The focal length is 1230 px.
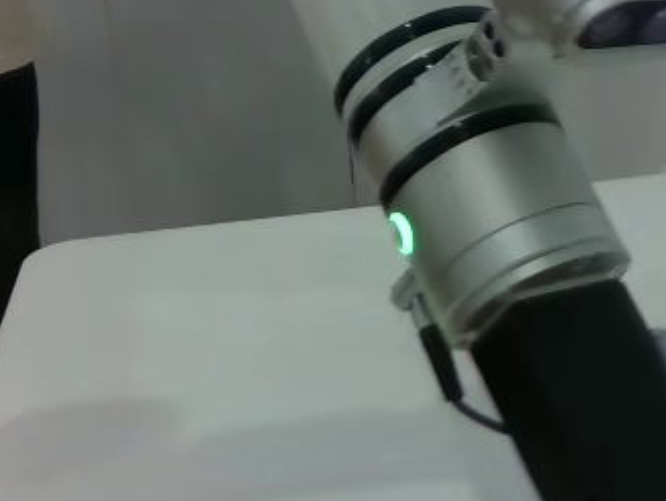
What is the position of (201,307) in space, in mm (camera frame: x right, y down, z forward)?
(-69, 30, 653)

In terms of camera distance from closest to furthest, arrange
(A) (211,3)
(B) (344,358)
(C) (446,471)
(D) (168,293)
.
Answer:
(C) (446,471), (B) (344,358), (D) (168,293), (A) (211,3)

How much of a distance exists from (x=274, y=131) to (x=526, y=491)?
1599 mm

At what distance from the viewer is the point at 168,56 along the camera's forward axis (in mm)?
1971

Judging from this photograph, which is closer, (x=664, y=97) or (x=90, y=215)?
(x=664, y=97)

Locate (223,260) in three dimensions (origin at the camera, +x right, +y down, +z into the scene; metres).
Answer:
(-0.062, 0.006, 0.706)

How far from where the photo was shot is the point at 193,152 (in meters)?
2.034

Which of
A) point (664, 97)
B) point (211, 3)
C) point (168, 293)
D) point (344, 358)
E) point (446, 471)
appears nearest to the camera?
point (446, 471)

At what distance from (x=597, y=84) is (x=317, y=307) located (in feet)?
4.223

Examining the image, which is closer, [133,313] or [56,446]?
[56,446]

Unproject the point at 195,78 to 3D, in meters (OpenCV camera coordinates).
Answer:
(-0.218, -0.273, 1.990)

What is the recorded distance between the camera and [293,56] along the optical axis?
199.8 centimetres

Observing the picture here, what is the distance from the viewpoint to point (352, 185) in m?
2.094

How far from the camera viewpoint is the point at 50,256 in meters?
0.734

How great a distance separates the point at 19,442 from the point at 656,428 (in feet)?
1.042

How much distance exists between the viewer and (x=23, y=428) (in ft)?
1.821

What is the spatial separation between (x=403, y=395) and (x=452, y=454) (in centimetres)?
5.4

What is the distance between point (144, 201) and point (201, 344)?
1.467 m

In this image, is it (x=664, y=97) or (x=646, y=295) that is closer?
(x=646, y=295)

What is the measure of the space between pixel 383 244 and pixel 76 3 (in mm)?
1341

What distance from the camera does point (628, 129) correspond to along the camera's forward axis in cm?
172.5

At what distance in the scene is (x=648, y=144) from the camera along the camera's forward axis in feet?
5.409

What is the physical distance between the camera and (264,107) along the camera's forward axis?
202.4 centimetres
